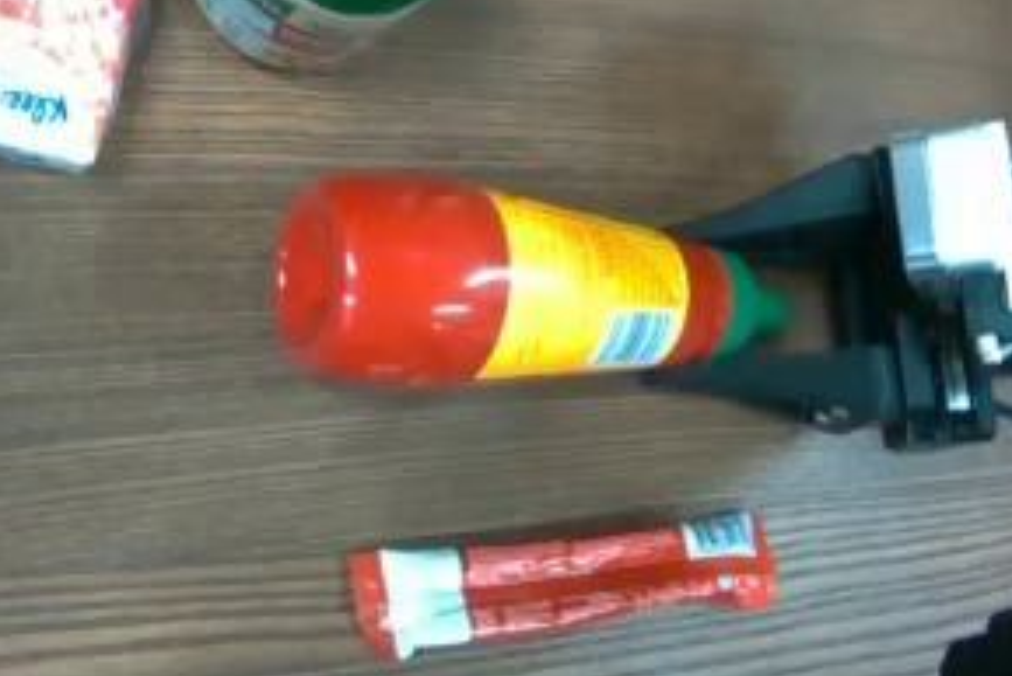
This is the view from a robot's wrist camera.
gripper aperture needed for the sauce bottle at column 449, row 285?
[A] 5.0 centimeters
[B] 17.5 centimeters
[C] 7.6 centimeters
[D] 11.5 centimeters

[A]

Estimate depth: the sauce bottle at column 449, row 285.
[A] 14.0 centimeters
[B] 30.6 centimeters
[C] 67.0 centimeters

[B]

